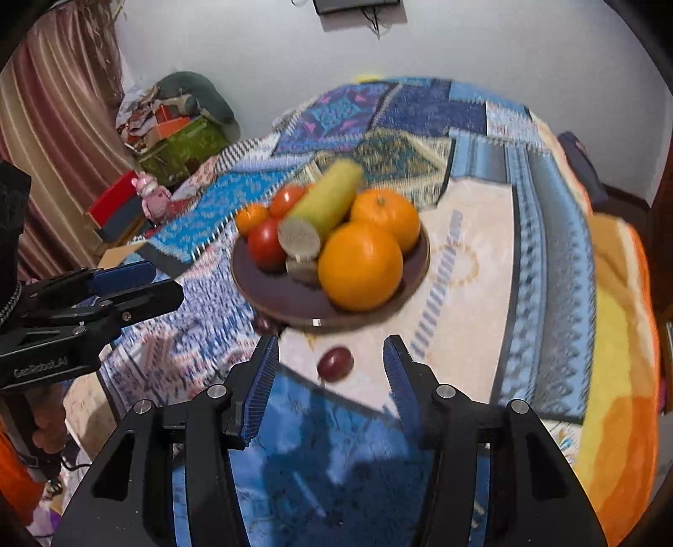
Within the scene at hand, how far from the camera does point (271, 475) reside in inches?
5.06

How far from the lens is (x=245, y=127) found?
4.679 feet

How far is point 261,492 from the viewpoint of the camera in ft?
0.39

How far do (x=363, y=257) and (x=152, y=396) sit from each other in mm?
209

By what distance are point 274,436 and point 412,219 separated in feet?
0.66

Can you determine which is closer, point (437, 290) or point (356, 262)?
point (356, 262)

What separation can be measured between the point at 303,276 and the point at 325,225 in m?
0.05

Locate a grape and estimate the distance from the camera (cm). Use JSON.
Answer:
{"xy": [335, 363], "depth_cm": 16.8}

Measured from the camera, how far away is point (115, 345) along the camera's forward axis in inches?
8.67

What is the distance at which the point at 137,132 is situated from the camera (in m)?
1.12

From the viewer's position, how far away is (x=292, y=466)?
0.13 metres

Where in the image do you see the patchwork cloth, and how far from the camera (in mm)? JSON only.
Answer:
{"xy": [463, 269], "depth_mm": 210}

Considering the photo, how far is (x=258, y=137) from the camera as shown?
147.4cm

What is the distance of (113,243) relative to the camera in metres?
0.78

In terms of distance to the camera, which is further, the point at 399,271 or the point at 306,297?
the point at 306,297

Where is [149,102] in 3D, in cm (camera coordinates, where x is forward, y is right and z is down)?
(112.8, -120.1, -118.5)

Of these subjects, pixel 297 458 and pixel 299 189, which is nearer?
pixel 297 458

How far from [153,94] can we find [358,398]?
1983 mm

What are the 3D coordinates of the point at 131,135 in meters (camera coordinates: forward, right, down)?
(1.121, -1.279, -0.932)
